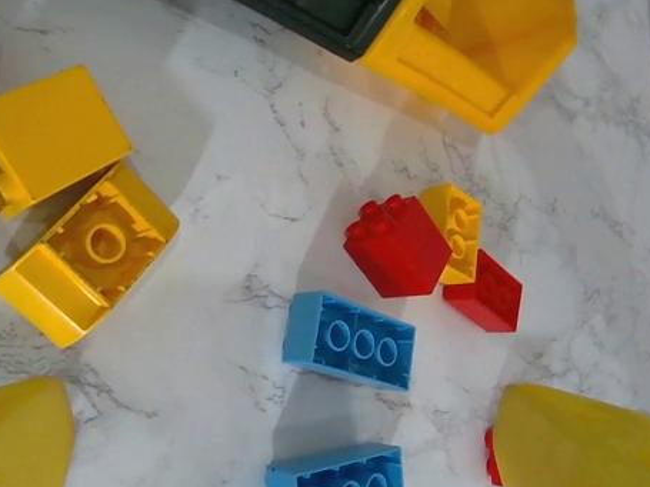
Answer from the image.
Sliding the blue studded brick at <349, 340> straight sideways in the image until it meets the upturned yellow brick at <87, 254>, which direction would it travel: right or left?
Left
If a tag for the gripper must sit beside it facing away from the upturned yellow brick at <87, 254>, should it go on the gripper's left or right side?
Right
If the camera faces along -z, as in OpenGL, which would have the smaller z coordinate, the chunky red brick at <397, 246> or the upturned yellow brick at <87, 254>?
The chunky red brick
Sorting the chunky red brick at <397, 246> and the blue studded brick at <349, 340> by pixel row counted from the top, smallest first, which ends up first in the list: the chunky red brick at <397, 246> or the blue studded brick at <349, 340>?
The chunky red brick
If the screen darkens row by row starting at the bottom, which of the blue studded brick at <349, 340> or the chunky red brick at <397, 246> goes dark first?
The blue studded brick
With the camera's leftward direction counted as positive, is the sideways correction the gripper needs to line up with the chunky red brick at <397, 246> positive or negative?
Negative
